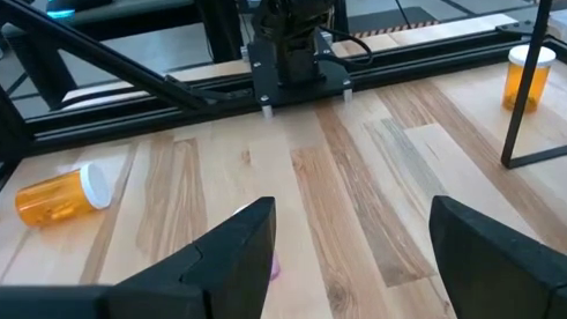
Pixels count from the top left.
Along the camera's viewing axis, the orange bottle at <69, 194> is 34.8 cm out.
The orange bottle at <69, 194> has a width of 4.1 cm.
The depth of the white cap at <96, 187> is 36.0 cm.
